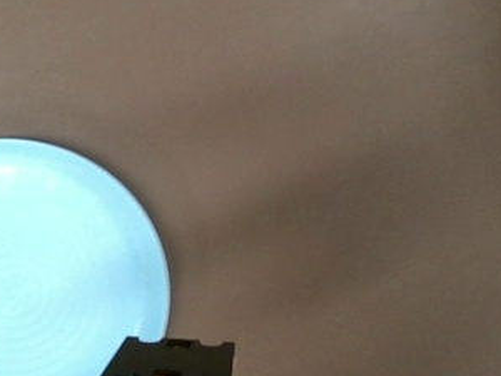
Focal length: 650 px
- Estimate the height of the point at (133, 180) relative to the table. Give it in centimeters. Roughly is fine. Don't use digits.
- zero centimetres
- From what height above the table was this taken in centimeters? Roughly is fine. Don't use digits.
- forty centimetres
